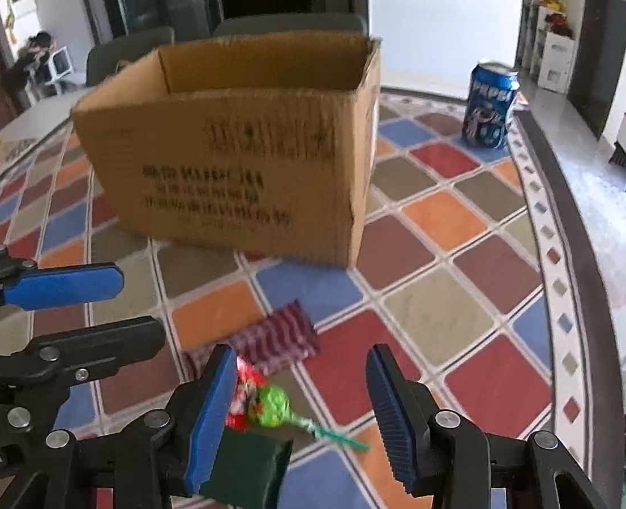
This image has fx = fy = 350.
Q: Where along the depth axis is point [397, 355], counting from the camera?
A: 9.0 in
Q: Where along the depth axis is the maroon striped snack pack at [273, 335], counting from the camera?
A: 9.3 in
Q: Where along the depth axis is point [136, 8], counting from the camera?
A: 55.3 in
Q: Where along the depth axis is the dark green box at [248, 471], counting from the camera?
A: 6.7 in
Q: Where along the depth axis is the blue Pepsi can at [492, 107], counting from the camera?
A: 13.8 in
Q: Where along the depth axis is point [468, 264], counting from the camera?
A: 10.9 in
